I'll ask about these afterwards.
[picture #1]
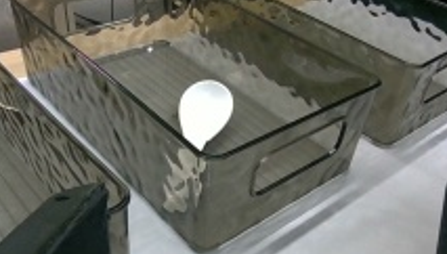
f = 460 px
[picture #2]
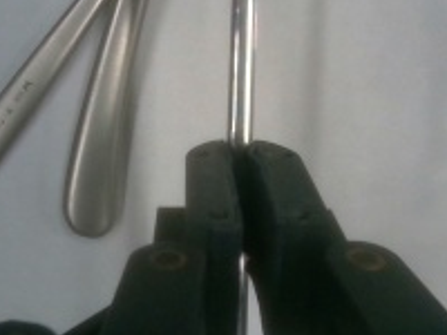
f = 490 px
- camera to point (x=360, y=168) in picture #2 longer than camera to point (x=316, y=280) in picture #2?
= yes
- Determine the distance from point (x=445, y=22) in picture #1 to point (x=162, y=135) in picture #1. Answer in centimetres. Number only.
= 34.4
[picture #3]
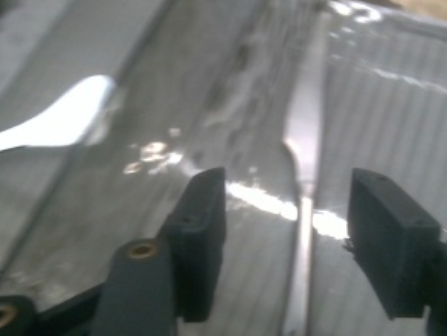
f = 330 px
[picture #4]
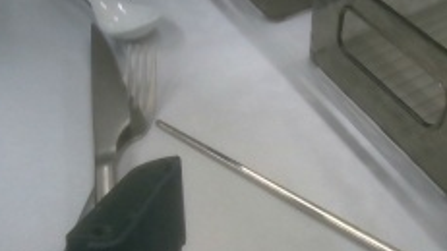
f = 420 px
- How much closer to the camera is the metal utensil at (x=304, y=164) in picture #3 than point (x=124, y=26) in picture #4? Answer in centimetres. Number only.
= 13.7
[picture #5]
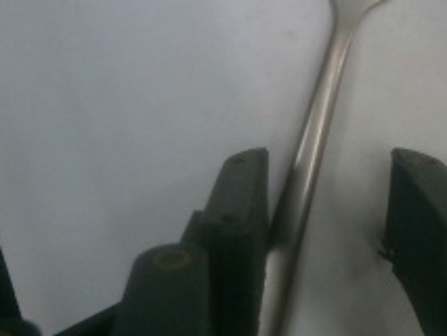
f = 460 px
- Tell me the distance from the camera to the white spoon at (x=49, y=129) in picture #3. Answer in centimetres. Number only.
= 22.1
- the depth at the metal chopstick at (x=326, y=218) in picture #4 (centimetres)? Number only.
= 21.0
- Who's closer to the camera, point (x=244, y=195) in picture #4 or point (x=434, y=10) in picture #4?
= point (x=244, y=195) in picture #4
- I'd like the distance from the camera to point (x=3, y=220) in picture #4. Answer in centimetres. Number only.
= 23.1
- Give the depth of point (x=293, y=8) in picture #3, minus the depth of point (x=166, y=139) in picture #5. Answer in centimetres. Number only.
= 11.2
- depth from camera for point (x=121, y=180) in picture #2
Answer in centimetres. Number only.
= 17.0
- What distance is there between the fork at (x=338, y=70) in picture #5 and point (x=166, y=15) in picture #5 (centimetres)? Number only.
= 4.6
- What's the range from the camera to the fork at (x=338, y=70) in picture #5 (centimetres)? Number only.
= 10.9
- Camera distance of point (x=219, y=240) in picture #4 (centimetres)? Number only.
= 21.0
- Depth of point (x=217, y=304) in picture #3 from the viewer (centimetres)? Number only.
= 17.4
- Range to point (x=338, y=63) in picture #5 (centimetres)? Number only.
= 10.9
